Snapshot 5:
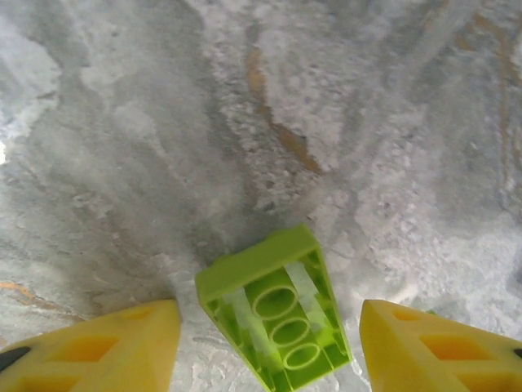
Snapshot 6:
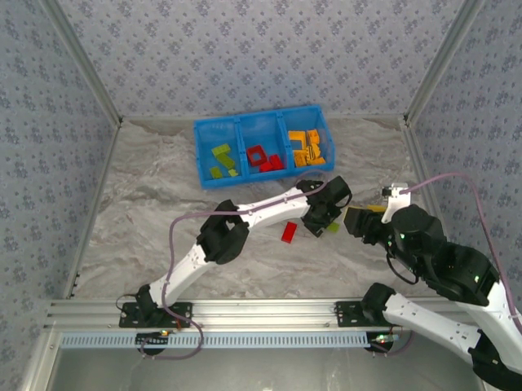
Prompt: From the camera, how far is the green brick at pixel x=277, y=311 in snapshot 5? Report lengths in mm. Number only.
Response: 88

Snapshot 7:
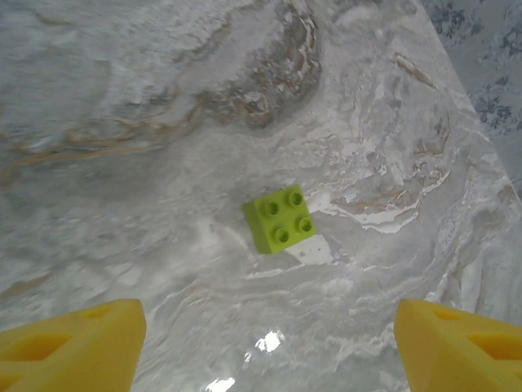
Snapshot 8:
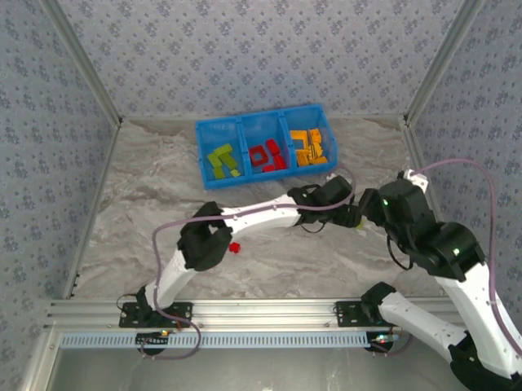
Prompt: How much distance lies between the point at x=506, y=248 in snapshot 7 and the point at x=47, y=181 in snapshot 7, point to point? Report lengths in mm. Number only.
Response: 358

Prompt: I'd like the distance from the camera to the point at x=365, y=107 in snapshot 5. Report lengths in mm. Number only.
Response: 77

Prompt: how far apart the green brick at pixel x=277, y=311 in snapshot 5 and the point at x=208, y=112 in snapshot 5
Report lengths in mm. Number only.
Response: 56

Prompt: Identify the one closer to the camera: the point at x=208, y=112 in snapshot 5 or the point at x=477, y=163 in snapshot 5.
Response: point at x=208, y=112 in snapshot 5

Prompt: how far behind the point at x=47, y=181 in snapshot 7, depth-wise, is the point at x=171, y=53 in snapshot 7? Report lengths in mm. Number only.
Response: 35

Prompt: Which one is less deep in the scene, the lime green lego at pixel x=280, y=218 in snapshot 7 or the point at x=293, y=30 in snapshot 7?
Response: lime green lego at pixel x=280, y=218 in snapshot 7

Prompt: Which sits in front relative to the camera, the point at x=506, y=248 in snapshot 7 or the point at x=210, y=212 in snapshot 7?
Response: point at x=210, y=212 in snapshot 7

